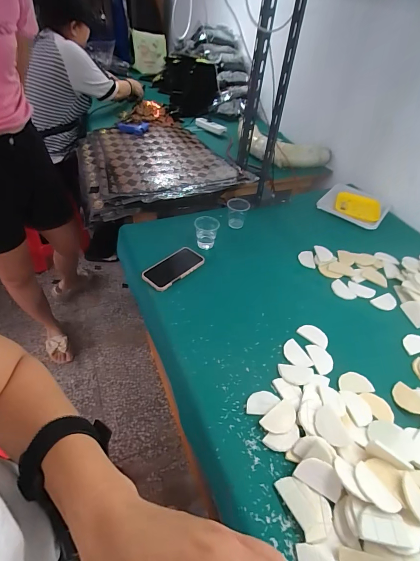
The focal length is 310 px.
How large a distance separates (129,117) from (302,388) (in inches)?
58.72

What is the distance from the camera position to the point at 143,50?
2.207 m

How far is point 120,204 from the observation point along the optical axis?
3.070ft

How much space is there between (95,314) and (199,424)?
1.186m

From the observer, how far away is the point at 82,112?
4.627 feet

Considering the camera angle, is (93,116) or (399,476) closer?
(399,476)

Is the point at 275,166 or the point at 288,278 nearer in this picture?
the point at 288,278

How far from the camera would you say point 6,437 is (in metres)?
0.258

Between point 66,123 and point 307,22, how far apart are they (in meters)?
1.164

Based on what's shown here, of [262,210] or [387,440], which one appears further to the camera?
[262,210]

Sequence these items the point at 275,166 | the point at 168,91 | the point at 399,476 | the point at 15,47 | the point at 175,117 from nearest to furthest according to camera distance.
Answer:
the point at 399,476
the point at 15,47
the point at 275,166
the point at 175,117
the point at 168,91

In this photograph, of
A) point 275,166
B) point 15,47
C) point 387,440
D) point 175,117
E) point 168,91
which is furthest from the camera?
point 168,91

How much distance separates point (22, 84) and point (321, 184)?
1120mm

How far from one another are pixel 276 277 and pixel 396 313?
0.296 metres

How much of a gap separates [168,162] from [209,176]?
0.197 meters

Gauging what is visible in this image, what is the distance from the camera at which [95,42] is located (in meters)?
2.139

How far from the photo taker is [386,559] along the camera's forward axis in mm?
404

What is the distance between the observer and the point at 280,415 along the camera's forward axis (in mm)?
541

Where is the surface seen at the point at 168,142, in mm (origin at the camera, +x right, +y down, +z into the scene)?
(-173, -569, 1269)

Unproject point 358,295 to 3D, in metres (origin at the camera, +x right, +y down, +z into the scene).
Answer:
(0.376, 0.037, 0.778)

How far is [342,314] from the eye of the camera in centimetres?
73.0

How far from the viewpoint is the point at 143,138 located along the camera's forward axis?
4.177ft

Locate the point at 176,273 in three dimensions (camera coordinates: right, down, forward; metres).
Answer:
(-0.084, -0.018, 0.774)
